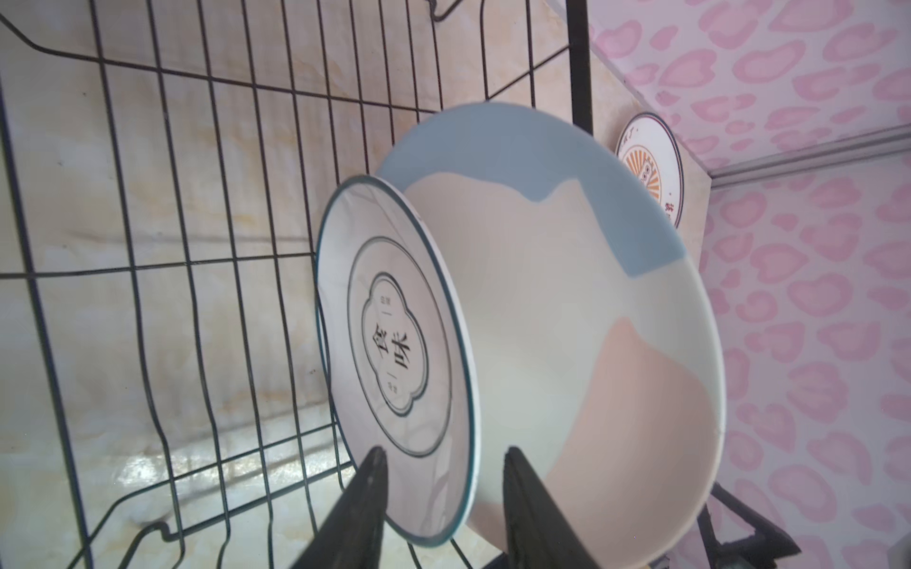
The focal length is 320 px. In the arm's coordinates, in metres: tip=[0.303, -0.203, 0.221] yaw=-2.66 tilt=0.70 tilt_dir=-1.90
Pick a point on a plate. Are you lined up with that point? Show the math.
Plate: at (400, 376)
Spot straight below the gripper: (311, 348)
Gap right in the image ≈ 0.027 m
Gap up in the image ≈ 0.002 m
Image right, in the arm's axes = (cos(yaw), sin(yaw)) = (cos(-2.66), sin(-2.66)) = (-0.886, -0.463)
Image up, in the arm's axes = (-sin(yaw), cos(yaw)) = (0.463, -0.886)
Move = gap right * image right + gap up * image up = 0.027 * (-0.886, -0.463) + 0.002 * (0.463, -0.886) = (-0.023, -0.014) m
Goal = tip + move = (0.303, -0.203) + (-0.023, -0.014) = (0.280, -0.217) m
Distance to move = sqrt((-0.023)^2 + (-0.014)^2) = 0.027 m
Lined up (within 0.02 m)? 0.027 >= 0.02, so no
